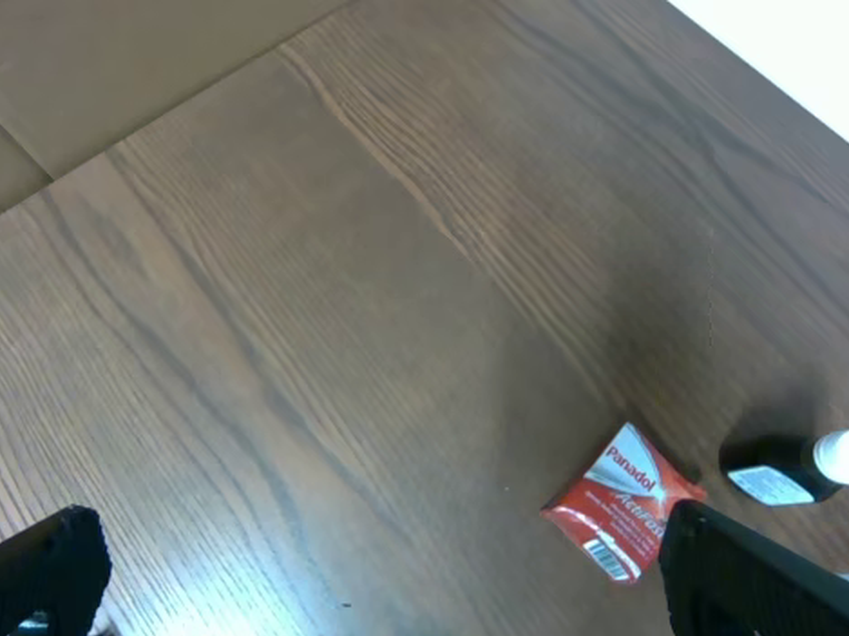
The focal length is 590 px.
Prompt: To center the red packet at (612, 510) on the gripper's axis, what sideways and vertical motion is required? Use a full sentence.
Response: To line the gripper up with the red packet at (612, 510) in its own frame, it should move 0.164 m to the right and 0.212 m down.

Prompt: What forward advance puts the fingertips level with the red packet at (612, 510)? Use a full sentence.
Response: The along-axis distance from the fingertips to the red packet at (612, 510) works out to 0.230 m.

